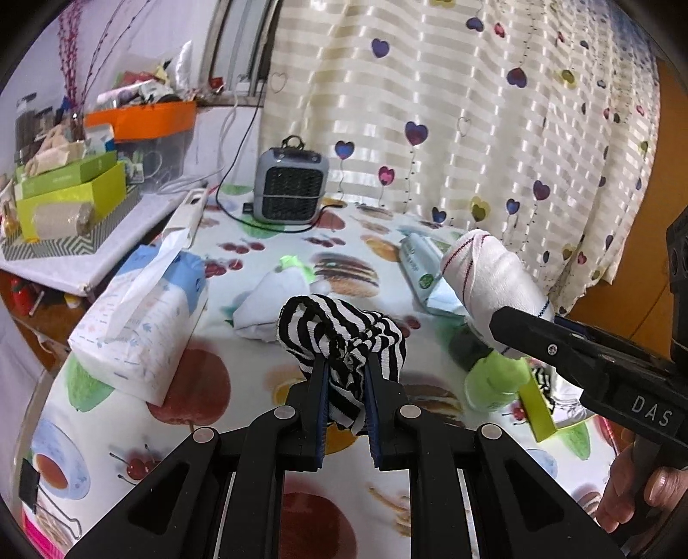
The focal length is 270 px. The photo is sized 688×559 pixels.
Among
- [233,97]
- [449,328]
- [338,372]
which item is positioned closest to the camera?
[338,372]

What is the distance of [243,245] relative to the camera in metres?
0.38

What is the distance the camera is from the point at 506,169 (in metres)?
0.57

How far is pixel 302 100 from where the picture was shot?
0.46 m

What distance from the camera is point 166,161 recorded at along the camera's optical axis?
48.7 cm

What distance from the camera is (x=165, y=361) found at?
0.17 metres

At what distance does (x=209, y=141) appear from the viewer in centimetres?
55.7

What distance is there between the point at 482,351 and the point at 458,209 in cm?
55.9

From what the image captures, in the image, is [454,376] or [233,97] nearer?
[454,376]

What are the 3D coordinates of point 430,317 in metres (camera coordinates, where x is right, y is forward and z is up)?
(0.118, 0.346, -0.034)

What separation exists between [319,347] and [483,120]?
0.71 meters

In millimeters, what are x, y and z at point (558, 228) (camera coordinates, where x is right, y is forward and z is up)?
(756, 685, 224)

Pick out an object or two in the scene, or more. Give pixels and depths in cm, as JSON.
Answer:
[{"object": "black-and-white striped cloth", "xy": [340, 329], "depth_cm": 11.9}, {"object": "grey heater", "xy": [290, 185], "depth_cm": 39.5}, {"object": "tissue pack", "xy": [142, 327], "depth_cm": 15.3}]

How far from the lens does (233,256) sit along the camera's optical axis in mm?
348

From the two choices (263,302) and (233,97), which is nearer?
(263,302)

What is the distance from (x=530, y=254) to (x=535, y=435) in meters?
0.77

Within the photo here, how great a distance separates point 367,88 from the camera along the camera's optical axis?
467mm

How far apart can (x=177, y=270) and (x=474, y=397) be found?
314 millimetres
